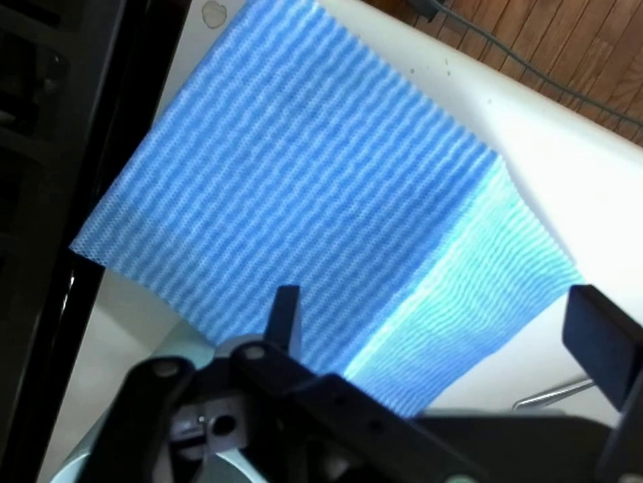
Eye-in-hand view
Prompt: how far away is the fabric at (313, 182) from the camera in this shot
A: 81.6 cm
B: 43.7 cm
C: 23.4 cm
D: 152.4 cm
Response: C

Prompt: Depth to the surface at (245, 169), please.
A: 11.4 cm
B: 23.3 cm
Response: B

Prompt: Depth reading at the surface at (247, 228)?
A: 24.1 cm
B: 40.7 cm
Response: A

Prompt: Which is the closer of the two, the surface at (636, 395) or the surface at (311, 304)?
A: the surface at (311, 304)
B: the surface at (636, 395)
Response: B

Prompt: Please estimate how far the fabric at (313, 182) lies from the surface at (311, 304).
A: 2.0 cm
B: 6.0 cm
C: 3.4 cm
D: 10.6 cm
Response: B

